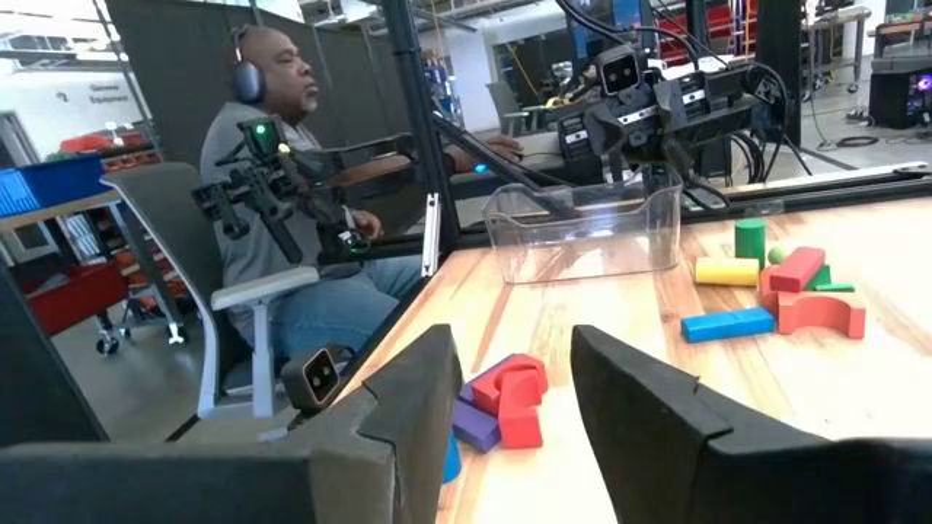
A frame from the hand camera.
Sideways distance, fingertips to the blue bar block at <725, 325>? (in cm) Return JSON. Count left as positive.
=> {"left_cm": -22.0}
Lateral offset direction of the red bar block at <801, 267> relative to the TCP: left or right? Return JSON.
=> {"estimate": "right"}
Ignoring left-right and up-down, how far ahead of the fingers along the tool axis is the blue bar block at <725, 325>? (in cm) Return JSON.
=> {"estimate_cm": 29.2}
